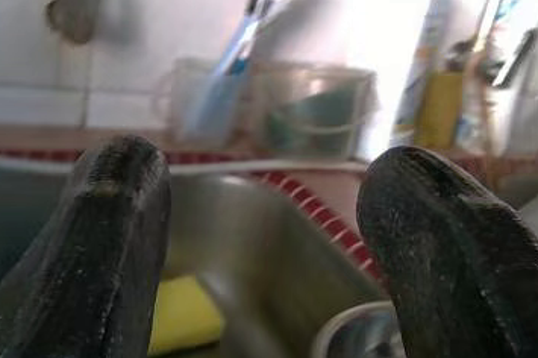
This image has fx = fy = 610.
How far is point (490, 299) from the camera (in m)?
0.065
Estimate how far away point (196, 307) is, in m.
0.555
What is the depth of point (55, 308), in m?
0.061
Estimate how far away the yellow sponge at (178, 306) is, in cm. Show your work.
True size ~ 6.6 cm
Endpoints: (172, 279), (188, 347)
Size in the image = sqrt((188 - 172)**2 + (347 - 279)**2) = 70 px
Distance = focal length * true size / size in the image = 610 * 6.6 / 70 = 57.5 cm
